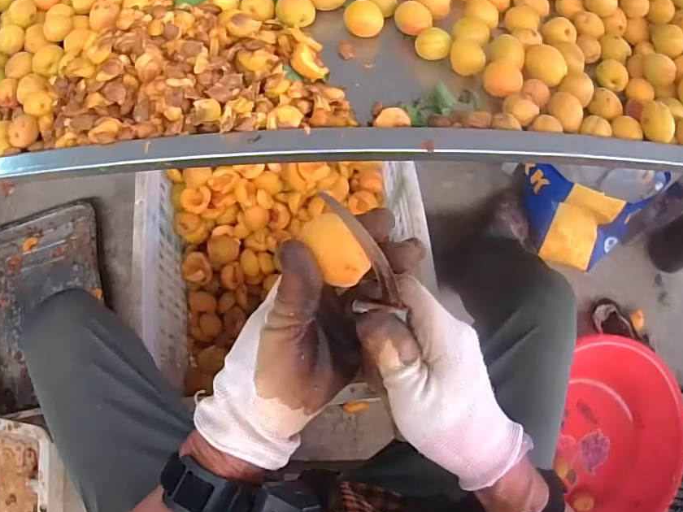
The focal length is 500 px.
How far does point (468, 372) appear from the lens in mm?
259

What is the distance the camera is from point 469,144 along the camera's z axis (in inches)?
17.54

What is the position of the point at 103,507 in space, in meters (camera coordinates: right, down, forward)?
(-0.212, 0.231, 0.376)

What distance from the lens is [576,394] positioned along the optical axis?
2.794 feet

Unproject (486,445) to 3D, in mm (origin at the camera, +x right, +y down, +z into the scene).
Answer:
(84, 105, 258)

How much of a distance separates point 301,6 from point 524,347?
1.439 feet

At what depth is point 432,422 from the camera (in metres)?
0.254

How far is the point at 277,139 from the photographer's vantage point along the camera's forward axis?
43.4 cm

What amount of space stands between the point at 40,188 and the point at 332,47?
72.8cm

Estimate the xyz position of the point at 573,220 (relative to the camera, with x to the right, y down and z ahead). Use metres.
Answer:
(0.426, -0.066, 0.843)

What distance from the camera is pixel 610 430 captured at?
2.735ft

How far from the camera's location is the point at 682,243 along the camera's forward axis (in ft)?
3.156

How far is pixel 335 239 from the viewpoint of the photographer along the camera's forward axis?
254 millimetres

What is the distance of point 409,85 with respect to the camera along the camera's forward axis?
1.743 feet

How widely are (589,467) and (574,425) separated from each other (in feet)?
0.296

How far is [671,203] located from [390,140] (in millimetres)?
713

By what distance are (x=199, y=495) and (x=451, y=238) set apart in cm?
74.4

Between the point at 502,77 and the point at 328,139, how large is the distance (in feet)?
0.729
